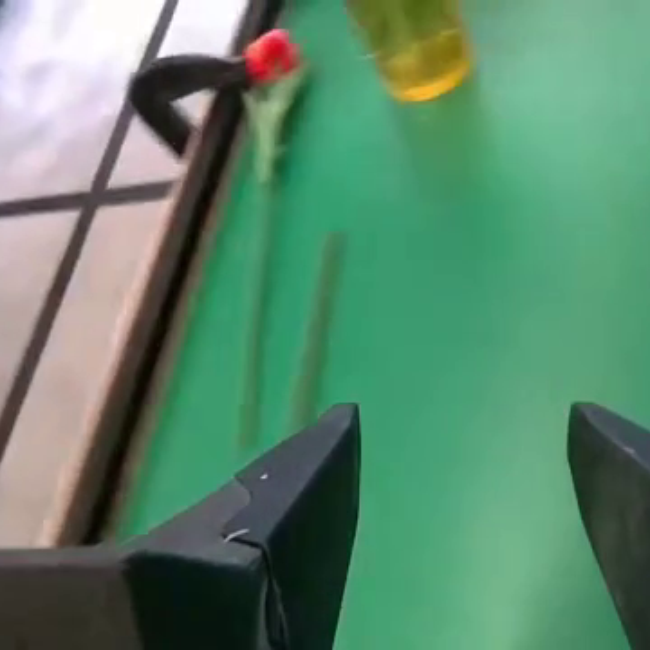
- Along the gripper's pointing direction, would the yellow vase at pixel (408, 44) lie beyond a 10 centimetres advance? Write 1 for yes and 0 for no.
- 1
- how much do we translate the arm in the plane perpendicular to the gripper's axis to target the red tulip at pixel (269, 53)
- left: 11.3 centimetres, up: 10.1 centimetres
- In which direction and by how much should the end effector translate sideways to align with the yellow vase at pixel (408, 44)?
- left: 1.2 centimetres
- Estimate how much forward motion is left before the fingertips draw even with the red tulip at pixel (269, 53).
- 36.6 centimetres
- From the wrist camera's point of view, how high or low is the yellow vase at pixel (408, 44) relative to the gripper's aim?
- up: 9.9 centimetres
